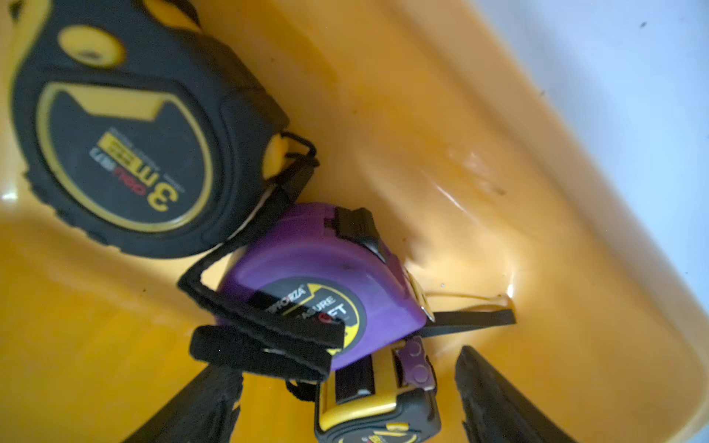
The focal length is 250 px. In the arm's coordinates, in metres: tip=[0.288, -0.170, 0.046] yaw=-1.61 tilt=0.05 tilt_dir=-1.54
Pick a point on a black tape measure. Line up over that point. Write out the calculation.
Black tape measure: pixel (149, 122)
Going straight down, the gripper lands at: (350, 350)
Error right in the picture ≈ -0.047 m
Error up in the picture ≈ 0.081 m
Picture right, in the arm's axes = (cos(yaw), sin(yaw)) = (cos(-1.61), sin(-1.61)) = (-0.039, -0.999)
Picture up, in the arm's axes = (-sin(yaw), cos(yaw)) = (0.999, -0.039)
Move = error right · picture right + error up · picture up = -0.047 · (-0.039, -0.999) + 0.081 · (0.999, -0.039) = (0.083, 0.044) m
Goal = tip + move = (0.288, -0.170) + (0.083, 0.044) = (0.371, -0.126) m
Length of the move = √(0.083² + 0.044²) = 0.094 m
Lined up to begin with (within 0.02 m)? 0.094 ≥ 0.02, so no
